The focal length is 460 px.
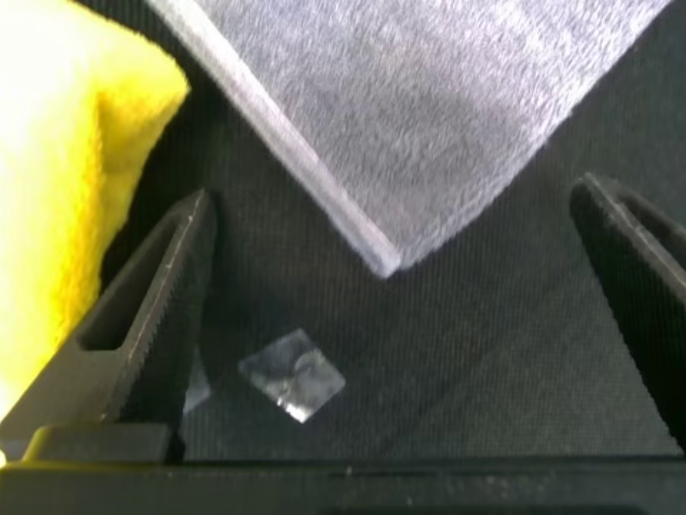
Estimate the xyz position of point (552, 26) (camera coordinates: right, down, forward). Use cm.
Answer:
(6.5, -7.2, 14.6)

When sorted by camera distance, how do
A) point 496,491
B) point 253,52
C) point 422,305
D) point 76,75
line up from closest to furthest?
point 496,491, point 76,75, point 253,52, point 422,305

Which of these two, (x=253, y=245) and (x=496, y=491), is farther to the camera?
(x=253, y=245)

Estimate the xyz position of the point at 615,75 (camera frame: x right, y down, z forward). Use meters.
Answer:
(0.093, -0.062, 0.161)

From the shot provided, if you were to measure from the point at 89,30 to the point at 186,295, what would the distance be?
0.054 m

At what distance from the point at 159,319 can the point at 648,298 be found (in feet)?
0.319

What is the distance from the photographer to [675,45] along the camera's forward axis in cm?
17.0

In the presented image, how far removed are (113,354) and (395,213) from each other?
3.27 inches

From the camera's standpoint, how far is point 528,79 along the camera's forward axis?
145 mm

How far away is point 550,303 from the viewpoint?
15.9 cm

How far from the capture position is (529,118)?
146mm

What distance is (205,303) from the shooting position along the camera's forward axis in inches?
4.81

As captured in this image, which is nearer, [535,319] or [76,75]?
[76,75]

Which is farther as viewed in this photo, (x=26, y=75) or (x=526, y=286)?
(x=526, y=286)

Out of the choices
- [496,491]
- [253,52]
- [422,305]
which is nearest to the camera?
[496,491]

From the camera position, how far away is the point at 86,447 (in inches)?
2.49

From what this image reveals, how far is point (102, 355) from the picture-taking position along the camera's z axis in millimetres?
77

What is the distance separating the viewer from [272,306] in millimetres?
128

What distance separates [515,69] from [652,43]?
0.063 m

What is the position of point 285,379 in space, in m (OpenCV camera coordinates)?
(-0.016, 0.034, 0.130)

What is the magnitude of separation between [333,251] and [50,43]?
82 millimetres

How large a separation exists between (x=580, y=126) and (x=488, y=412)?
0.328 ft

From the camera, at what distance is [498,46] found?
14.1 cm
